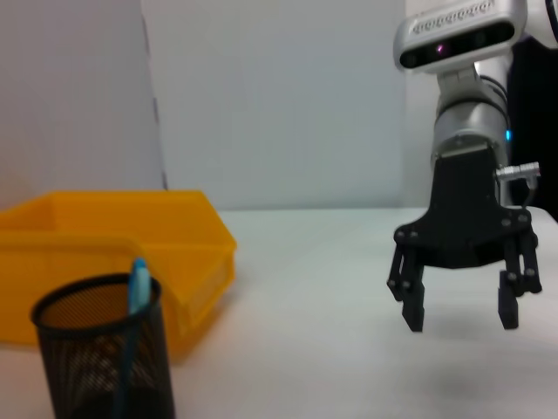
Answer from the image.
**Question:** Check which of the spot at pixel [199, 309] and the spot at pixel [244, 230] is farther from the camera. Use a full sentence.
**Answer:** Given the spot at pixel [199, 309] and the spot at pixel [244, 230], the farther one from the lens is the spot at pixel [244, 230].

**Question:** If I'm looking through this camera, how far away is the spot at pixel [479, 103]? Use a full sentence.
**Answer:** The spot at pixel [479, 103] lies at roughly 44.1 cm from the camera.

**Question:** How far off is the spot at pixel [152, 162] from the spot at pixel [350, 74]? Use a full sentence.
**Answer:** The actual distance between the spot at pixel [350, 74] and the spot at pixel [152, 162] is close to 36.1 cm.

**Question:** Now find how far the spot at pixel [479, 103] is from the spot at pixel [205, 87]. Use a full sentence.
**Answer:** Taking depth into account, the spot at pixel [205, 87] and the spot at pixel [479, 103] are 54.0 cm apart.

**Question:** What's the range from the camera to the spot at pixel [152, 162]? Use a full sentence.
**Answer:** The depth at the spot at pixel [152, 162] is 90.7 cm.

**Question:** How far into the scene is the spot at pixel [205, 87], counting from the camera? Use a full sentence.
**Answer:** The z-distance from the camera to the spot at pixel [205, 87] is 88.5 cm.

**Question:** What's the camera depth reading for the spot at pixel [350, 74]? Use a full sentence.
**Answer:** The distance from the camera to the spot at pixel [350, 74] is 84.3 cm.

